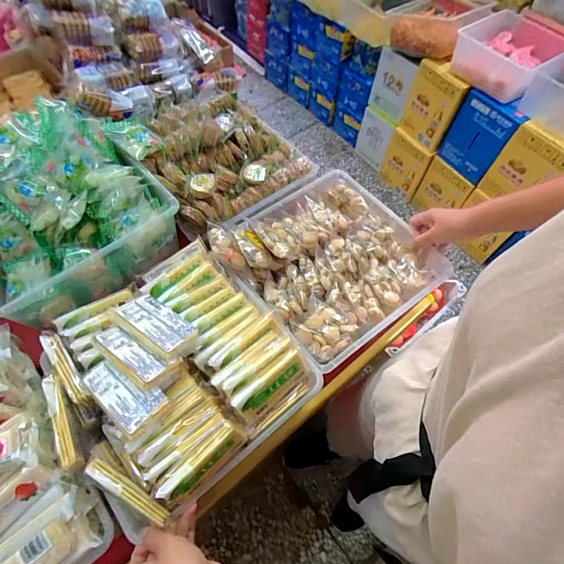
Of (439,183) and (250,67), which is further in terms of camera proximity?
(250,67)

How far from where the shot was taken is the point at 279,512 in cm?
110.7

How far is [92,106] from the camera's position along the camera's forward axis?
0.576 metres

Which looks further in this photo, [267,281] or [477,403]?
[267,281]

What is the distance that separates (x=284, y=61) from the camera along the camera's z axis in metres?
2.259

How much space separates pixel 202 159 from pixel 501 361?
0.588 metres

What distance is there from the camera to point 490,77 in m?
1.313

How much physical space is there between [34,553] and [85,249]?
0.388 meters

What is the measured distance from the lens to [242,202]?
632 millimetres

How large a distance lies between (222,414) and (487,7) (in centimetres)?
180.4

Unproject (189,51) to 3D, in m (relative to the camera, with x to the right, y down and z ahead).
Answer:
(-0.203, -0.506, 0.764)

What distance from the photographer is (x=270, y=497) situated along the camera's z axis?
3.670ft

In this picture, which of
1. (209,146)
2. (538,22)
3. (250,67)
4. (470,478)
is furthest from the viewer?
(250,67)

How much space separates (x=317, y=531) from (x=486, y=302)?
1153 millimetres

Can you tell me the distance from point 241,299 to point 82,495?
0.293m

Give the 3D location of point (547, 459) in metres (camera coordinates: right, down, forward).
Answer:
(0.124, 0.083, 0.163)

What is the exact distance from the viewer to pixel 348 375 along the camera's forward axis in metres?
0.599

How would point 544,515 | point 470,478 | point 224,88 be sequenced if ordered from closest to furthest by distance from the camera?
point 544,515
point 470,478
point 224,88

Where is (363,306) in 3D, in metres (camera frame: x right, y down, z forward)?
(0.131, 0.039, 0.561)

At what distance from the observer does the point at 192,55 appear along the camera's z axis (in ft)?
2.518

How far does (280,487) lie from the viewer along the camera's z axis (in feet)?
3.709

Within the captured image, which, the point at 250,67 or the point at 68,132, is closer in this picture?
the point at 68,132

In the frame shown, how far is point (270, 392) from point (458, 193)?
143.8 centimetres
